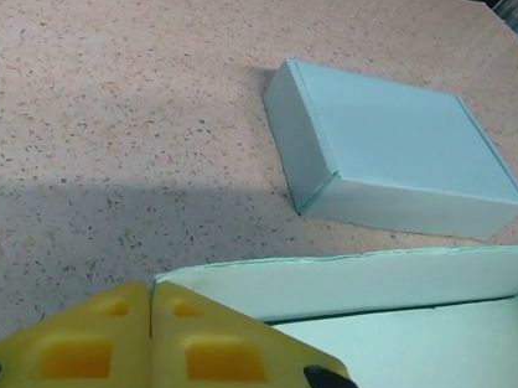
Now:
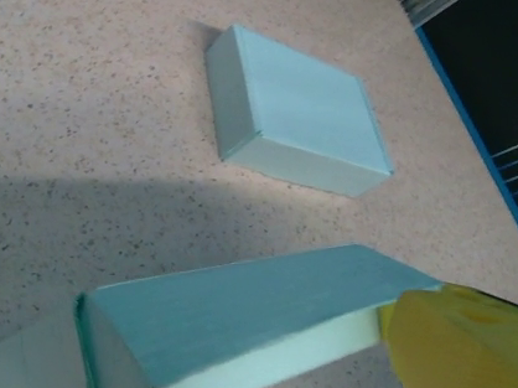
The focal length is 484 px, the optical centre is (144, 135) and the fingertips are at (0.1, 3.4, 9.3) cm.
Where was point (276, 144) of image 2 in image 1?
[362, 185]
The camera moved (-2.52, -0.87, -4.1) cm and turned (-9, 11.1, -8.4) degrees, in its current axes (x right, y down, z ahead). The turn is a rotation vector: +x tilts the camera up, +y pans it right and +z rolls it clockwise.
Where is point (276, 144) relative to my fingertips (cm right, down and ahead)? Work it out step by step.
Same point in image 1: (362, 185)
Lens distortion: small
With the camera's turn undone = (362, 185) rotated by (9, -11.1, 8.4) degrees = (253, 131)
Parallax in x = 253 − 276 = -23 px
Pixels from centre = 253 − 144 = 109 px
Depth = (focal length × move right − pixels from centre × move ahead) ÷ parallax = (484 × (-2.52) − 109 × (-4.1)) ÷ (-23) = (-1219.68 − (-446.9)) ÷ (-23) = -772.78 ÷ (-23) = 33.6 cm
Right of the camera = (x − centre x) × depth ÷ focal length = (276 − 144) × 33.6 ÷ 484 = 9.2 cm
Down from the camera = (y − centre y) × depth ÷ focal length = (144 − 135) × 33.6 ÷ 484 = 0.6 cm
Offset = (right, down, depth) − fingertips = (9.2, 0.6, 33.6) − (0.1, 3.4, 9.3) = (9.1, -2.8, 24.3) cm
Is that point where the fingertips would close? no
